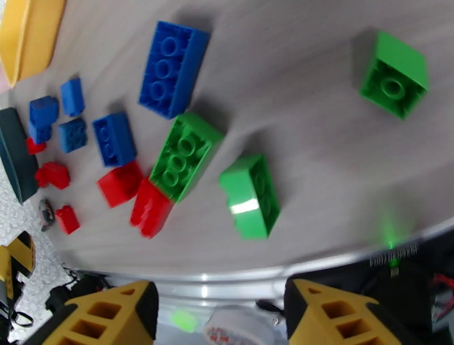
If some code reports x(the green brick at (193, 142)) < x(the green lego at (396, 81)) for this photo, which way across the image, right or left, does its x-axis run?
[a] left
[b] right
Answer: b
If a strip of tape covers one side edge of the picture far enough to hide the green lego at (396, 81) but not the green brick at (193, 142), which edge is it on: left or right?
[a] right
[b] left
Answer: a
